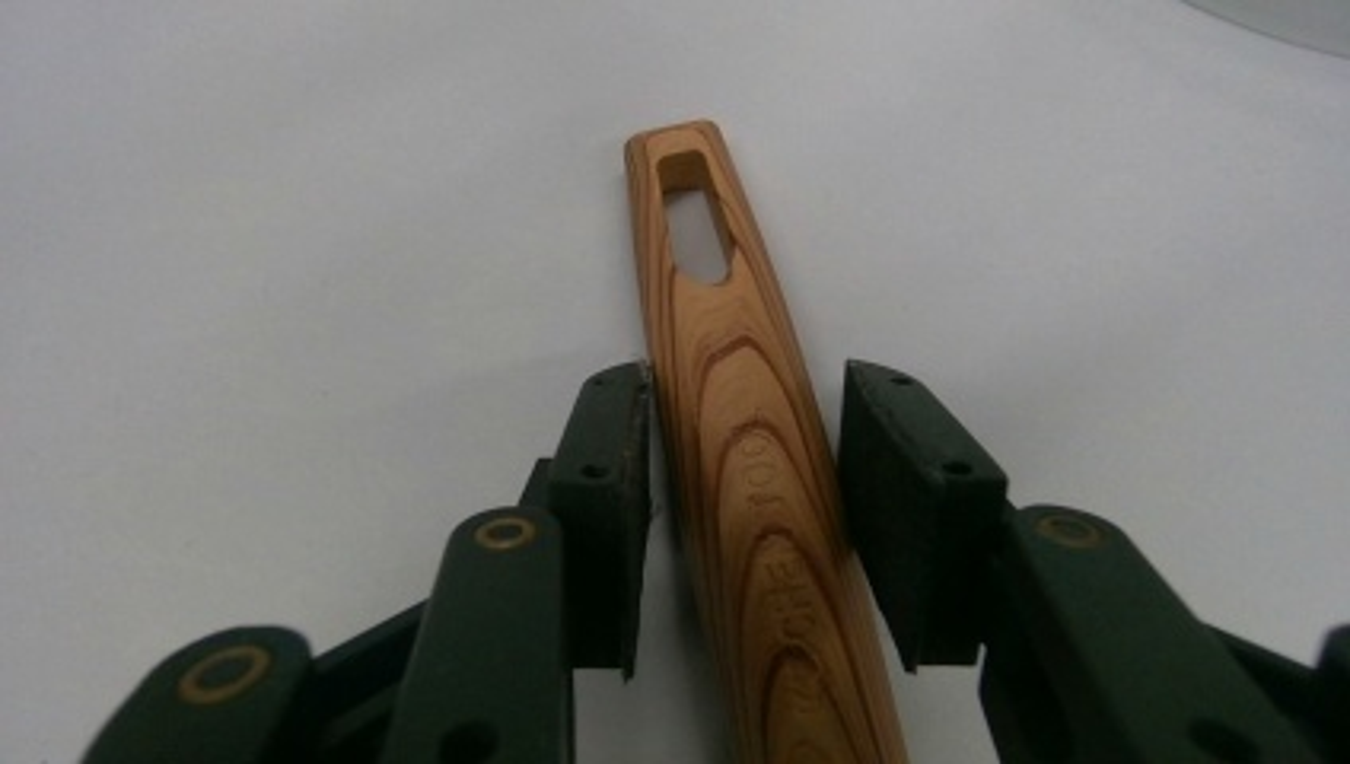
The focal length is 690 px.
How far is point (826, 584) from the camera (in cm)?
8.0
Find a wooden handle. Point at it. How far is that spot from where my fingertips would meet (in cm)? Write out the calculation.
Where the fingertips would meet: pixel (734, 428), depth ≈ 11.4 cm
Wooden handle: pixel (784, 606), depth ≈ 7.8 cm
Forward = object depth - fingertip depth = 7.8 - 11.4 = -3.6 cm
Right of the fingertips ≈ 0.3 cm
Down from the fingertips ≈ 1.8 cm
Straight-line distance = √(forward² + right² + down²) = √((-3.6)² + 0.3² + 1.8²) = 4.0 cm
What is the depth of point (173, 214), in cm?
11.6
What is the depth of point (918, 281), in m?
0.114
